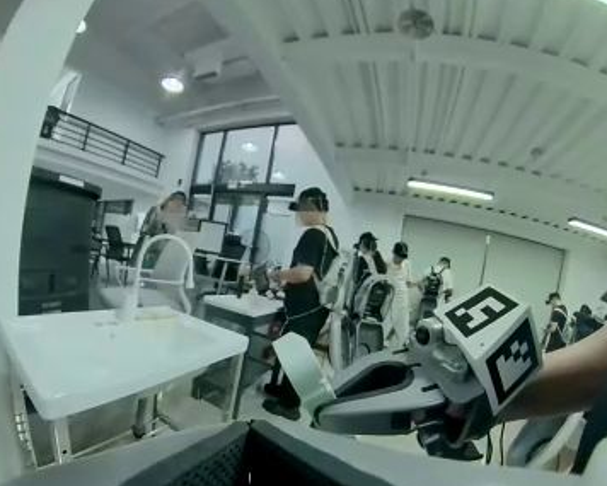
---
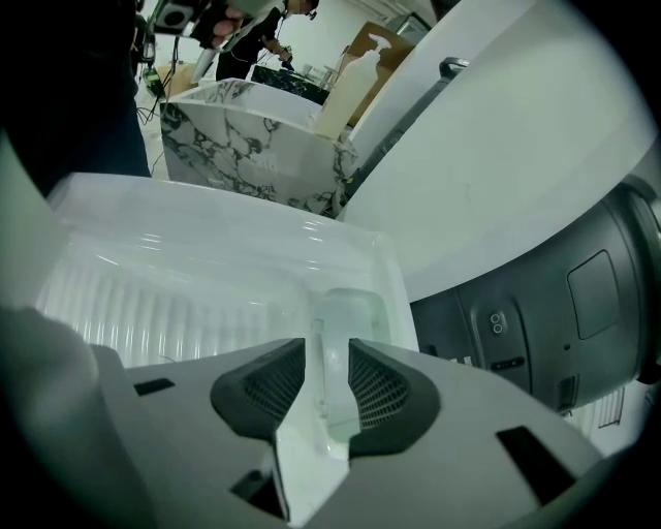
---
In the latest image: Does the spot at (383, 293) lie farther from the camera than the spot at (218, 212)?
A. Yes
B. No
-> A
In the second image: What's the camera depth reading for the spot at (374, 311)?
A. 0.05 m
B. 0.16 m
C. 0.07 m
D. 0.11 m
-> B
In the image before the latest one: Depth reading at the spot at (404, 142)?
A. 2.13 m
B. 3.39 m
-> B
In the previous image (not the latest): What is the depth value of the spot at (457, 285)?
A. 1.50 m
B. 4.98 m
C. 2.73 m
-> B
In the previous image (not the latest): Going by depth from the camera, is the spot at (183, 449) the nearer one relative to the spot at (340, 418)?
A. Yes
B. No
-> A
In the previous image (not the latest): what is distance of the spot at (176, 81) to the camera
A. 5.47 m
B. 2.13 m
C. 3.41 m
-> A
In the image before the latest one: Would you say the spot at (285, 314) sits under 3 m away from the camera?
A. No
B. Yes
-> B
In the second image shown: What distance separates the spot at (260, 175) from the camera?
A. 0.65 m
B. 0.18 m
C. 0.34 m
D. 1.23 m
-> C
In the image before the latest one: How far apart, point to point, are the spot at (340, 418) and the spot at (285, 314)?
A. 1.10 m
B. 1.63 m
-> B
